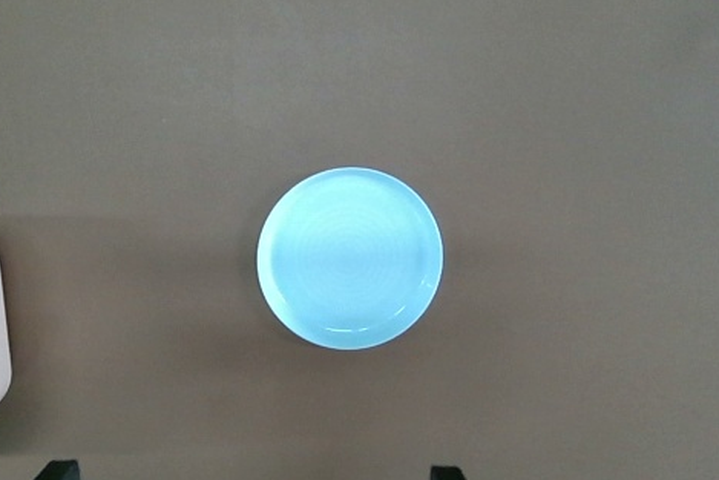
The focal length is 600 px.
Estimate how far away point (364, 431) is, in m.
0.646
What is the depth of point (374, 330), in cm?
61.1
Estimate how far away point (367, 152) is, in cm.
58.8
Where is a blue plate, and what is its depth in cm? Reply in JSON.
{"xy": [351, 241], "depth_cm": 59.7}
